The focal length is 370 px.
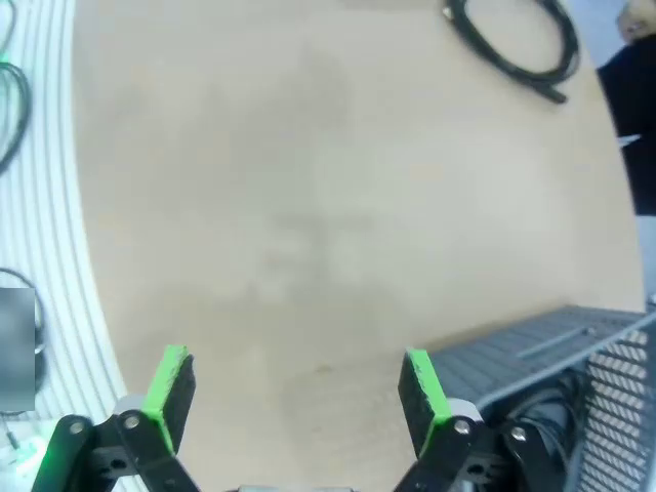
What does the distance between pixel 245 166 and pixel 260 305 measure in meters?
0.120

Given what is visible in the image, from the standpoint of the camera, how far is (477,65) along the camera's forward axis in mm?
324

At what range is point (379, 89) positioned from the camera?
31.7 cm

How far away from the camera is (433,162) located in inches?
12.67

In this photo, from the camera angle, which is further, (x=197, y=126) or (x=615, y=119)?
(x=615, y=119)

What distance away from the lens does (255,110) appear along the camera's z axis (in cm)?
30.8

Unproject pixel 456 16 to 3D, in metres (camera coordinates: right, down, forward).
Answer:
(0.130, -0.241, 0.309)

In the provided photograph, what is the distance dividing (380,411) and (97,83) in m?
0.420

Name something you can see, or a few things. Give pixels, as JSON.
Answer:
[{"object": "cable", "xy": [515, 42]}]

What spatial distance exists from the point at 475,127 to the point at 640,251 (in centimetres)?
27.4

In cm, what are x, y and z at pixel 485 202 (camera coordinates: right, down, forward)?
(14.7, -4.9, 32.7)

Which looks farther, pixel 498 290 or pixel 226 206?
pixel 498 290

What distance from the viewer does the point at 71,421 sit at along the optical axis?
2.98 inches

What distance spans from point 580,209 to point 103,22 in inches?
21.79

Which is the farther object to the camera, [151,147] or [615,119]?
[615,119]

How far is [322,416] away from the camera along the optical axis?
1.039 ft

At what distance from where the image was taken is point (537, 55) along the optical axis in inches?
13.02

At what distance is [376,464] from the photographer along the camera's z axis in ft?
1.055
